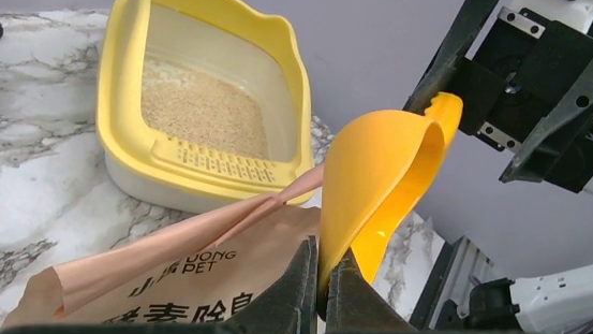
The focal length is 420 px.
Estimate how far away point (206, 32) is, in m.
0.689
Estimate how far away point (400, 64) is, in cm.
81.0
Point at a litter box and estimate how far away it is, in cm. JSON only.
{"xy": [204, 124], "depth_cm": 64.3}
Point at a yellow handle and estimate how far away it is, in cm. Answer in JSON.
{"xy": [384, 158], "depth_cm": 15.0}
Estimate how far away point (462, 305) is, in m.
0.753
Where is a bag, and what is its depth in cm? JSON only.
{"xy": [198, 269], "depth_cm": 22.7}
